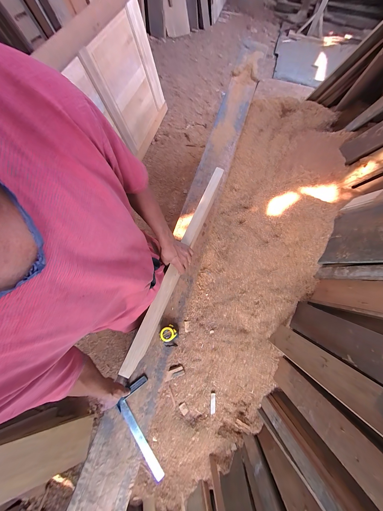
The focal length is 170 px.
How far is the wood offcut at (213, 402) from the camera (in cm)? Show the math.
Opposite edges: (213, 392), (213, 415)
True size ≈ 11.0 cm
Apparent size = 415 − 392 = 23 px
Depth = focal length × true size / apparent size = 170 × 11.0 / 23 = 81.3 cm
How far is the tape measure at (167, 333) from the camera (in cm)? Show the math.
Opposite edges: (159, 338), (176, 329)
True size ≈ 7.7 cm
Apparent size = √((176 − 159)² + (338 − 329)²) = 19 px
Depth = focal length × true size / apparent size = 170 × 7.7 / 19 = 68.9 cm
